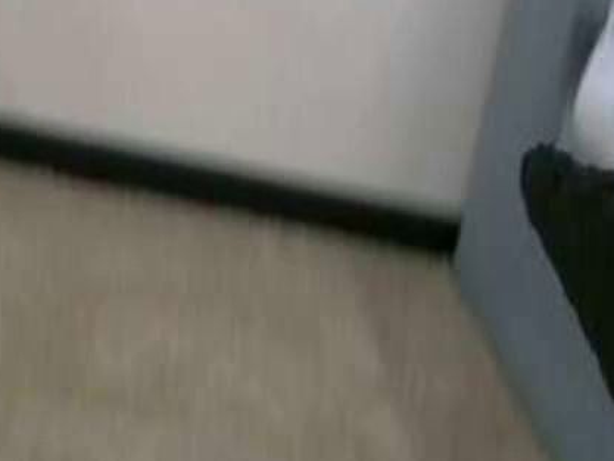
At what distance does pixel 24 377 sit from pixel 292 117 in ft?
1.45

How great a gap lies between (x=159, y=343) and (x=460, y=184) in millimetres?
460

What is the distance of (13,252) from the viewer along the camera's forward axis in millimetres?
705

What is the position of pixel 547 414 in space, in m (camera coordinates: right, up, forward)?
(0.208, -0.121, 0.693)

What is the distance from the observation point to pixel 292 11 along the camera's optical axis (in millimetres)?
862

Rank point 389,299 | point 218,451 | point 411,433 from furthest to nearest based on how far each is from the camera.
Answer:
1. point 389,299
2. point 411,433
3. point 218,451

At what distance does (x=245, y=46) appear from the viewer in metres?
0.87

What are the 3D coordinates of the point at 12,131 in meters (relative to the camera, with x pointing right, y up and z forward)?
(-0.364, 0.091, 0.841)

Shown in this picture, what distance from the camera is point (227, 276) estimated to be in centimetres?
79.1

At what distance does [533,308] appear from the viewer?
738mm

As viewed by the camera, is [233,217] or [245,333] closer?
[245,333]

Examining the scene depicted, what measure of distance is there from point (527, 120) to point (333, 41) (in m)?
0.23

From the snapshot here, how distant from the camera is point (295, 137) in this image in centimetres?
90.7

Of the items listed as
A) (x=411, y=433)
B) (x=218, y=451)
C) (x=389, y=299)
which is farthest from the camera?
(x=389, y=299)

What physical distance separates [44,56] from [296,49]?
30.8 cm

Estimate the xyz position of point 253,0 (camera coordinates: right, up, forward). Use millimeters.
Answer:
(-64, 208, 852)

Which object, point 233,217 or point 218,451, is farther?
point 233,217

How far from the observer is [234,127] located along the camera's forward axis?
89.1cm

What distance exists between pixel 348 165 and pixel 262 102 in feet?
0.41

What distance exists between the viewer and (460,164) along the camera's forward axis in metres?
0.95

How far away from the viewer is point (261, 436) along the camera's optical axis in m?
0.60

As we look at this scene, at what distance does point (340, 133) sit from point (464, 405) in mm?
306

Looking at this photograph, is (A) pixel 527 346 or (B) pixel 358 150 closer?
(A) pixel 527 346
